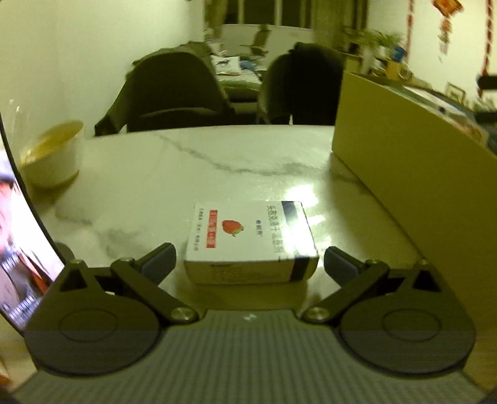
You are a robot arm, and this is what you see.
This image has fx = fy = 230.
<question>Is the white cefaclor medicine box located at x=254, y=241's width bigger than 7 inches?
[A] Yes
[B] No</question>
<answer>B</answer>
